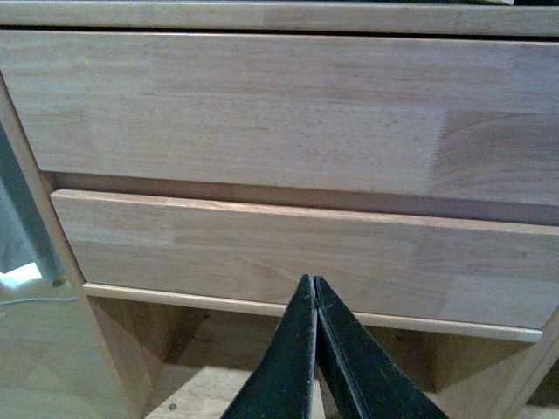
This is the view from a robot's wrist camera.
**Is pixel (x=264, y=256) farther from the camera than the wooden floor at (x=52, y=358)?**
no

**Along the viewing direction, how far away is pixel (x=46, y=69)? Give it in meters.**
0.295 meters

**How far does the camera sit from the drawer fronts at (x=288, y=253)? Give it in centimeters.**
37.1 centimeters

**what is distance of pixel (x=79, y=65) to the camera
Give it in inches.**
11.4 inches

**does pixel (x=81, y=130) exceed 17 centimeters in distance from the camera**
yes

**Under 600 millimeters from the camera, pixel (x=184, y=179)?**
yes

